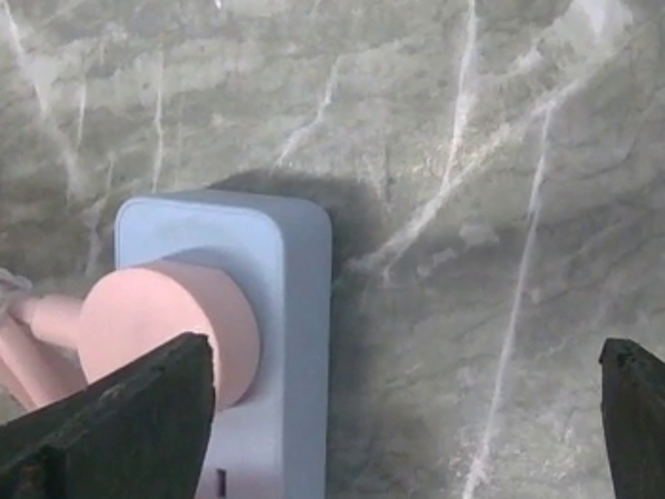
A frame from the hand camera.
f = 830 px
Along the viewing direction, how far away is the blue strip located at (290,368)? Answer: Approx. 18.4 centimeters
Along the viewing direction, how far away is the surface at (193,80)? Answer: Approx. 20.9 centimeters
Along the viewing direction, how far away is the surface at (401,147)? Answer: Approx. 19.0 centimeters
